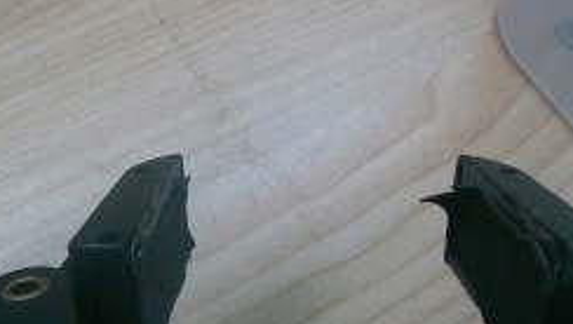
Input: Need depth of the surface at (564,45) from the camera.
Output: The camera is 18 cm from the surface at (564,45).
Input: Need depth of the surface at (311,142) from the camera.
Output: The camera is 16 cm from the surface at (311,142).
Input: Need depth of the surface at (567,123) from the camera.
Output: The camera is 17 cm from the surface at (567,123).
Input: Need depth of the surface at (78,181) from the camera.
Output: The camera is 15 cm from the surface at (78,181).
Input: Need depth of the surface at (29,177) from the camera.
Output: The camera is 15 cm from the surface at (29,177).
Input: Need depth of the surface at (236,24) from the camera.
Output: The camera is 18 cm from the surface at (236,24).
